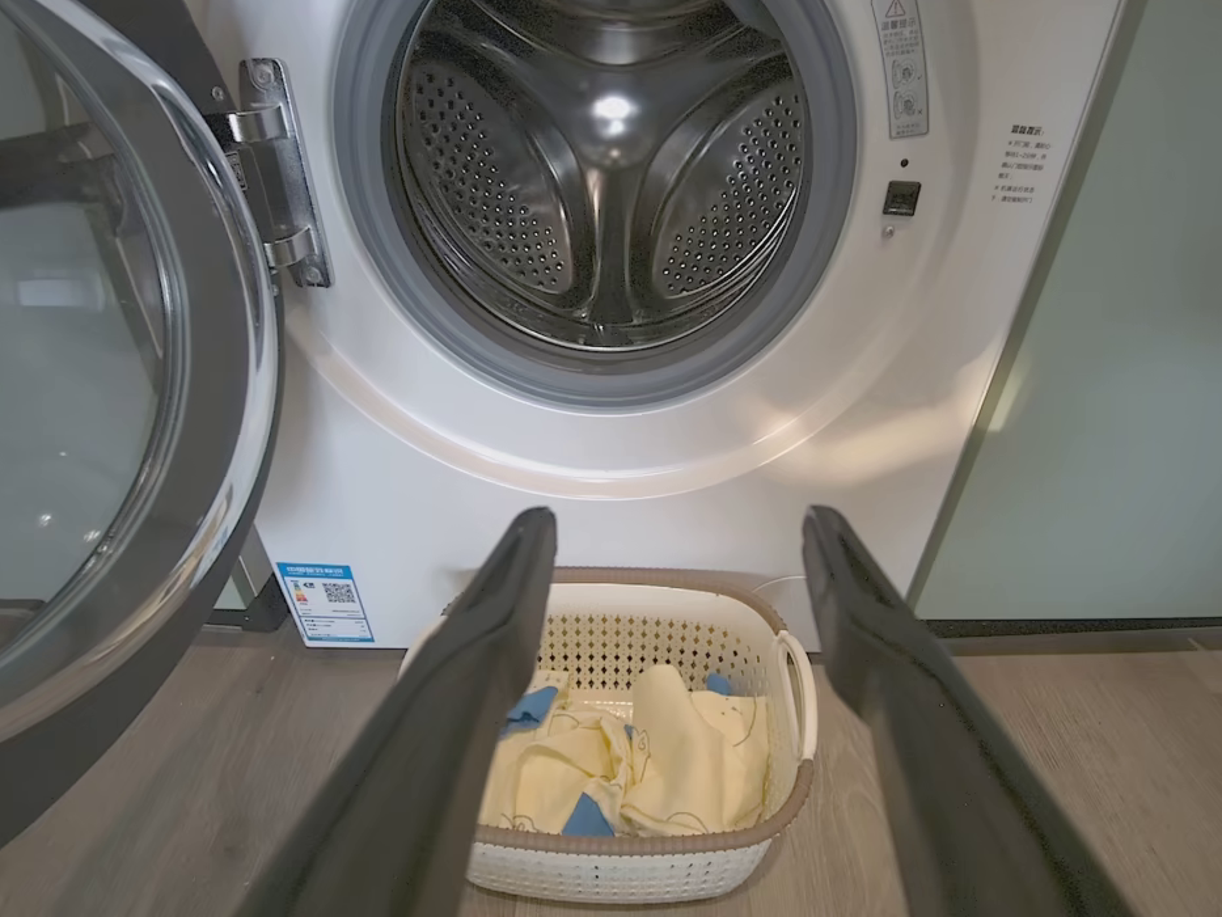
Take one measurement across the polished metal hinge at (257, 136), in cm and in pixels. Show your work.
True size ≈ 12.0 cm
Endpoints: (240, 64), (289, 270)
Size in pixels = sqrt((289 - 240)^2 + (270 - 64)^2) = 212 px
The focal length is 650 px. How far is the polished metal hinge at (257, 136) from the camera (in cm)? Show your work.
Distance = focal length * true size / size in pixels = 650 * 12.0 / 212 = 36.8 cm
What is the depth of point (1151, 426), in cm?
52.4
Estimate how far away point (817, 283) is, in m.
0.461
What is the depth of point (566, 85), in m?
0.401
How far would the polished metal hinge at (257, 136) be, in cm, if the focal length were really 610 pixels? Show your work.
Distance = focal length * true size / size in pixels = 610 * 12.0 / 212 = 34.5 cm
